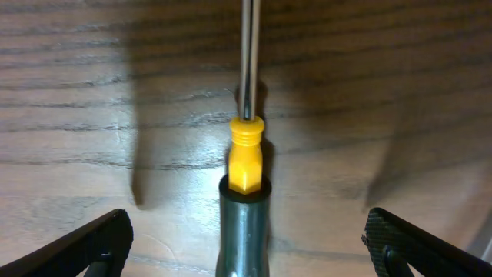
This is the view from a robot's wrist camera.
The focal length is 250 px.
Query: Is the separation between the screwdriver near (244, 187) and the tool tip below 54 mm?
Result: Yep.
